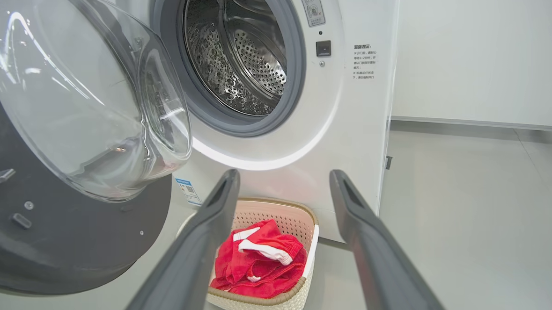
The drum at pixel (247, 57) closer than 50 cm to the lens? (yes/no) no
